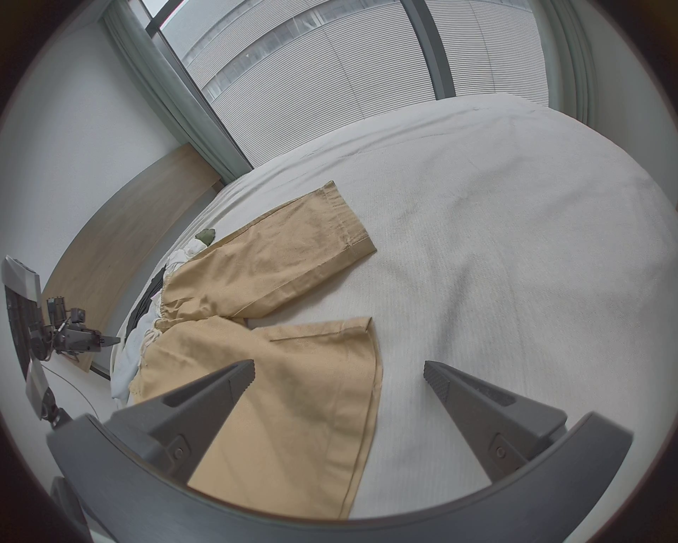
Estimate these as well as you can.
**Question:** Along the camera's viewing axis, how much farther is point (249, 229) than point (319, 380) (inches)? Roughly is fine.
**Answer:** Roughly 10 in.

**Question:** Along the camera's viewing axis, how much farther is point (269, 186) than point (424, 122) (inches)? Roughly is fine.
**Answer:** Roughly 5 in.

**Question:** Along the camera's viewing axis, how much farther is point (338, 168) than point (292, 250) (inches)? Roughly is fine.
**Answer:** Roughly 6 in.

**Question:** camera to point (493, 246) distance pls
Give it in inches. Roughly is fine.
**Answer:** I'd estimate 5 in.

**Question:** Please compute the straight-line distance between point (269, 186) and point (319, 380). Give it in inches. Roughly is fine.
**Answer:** Roughly 23 in in a straight line.

